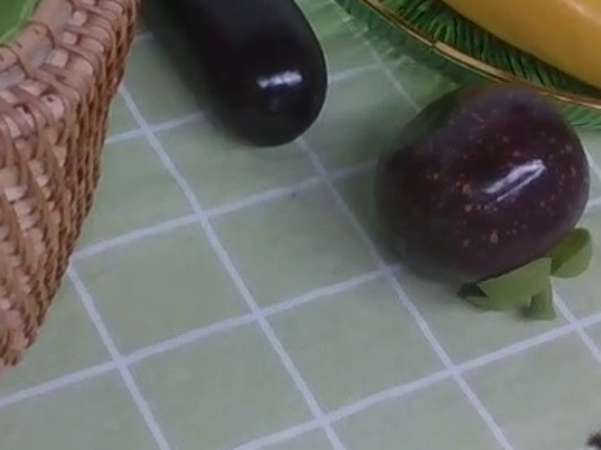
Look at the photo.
### Find out if the spot at 170,20 is farther than 38 inches from the camera
Reply YES or NO.
NO

### How much distance separates the camera from the spot at 576,168, in inches? Round it. Leave out the unit.
17

### What distance separates the spot at 572,225 from the camera, in inches? Round it. Leave out the unit.
17

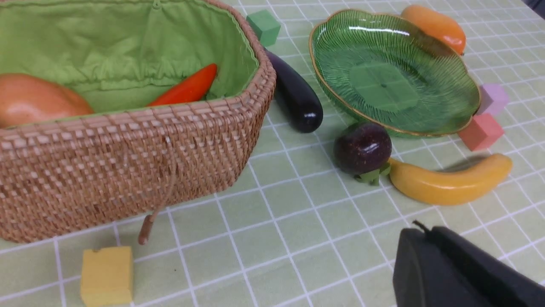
### Find out if the spot at 64,137 is farther than 20 inches from the camera
Reply YES or NO.
NO

### How much distance separates the camera from the spot at 156,121, in inches? Round it. Leave out the unit.
11

### What distance separates the spot at 65,195 from the camera, in inches? Round it. Leave out the unit.
11

